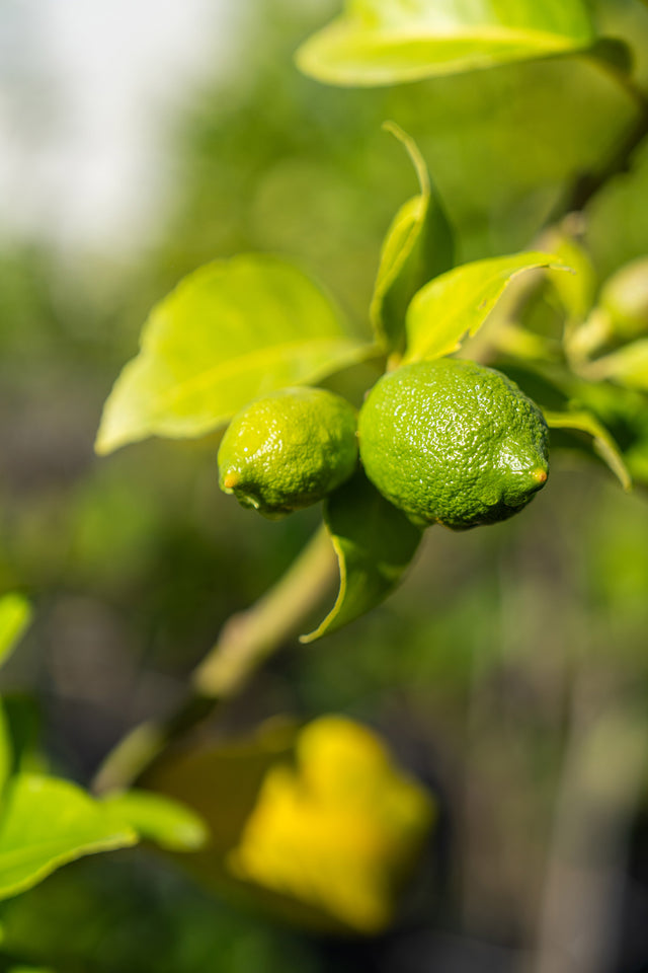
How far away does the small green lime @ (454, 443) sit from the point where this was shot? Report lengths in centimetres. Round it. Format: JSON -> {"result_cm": 21}
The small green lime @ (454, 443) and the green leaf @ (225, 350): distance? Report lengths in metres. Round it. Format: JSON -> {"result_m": 0.07}
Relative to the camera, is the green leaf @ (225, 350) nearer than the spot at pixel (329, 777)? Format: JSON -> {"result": true}
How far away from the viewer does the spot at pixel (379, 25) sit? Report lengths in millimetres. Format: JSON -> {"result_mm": 286}
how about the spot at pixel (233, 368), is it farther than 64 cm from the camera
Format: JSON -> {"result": false}
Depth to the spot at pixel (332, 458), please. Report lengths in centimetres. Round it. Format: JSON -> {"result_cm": 22}
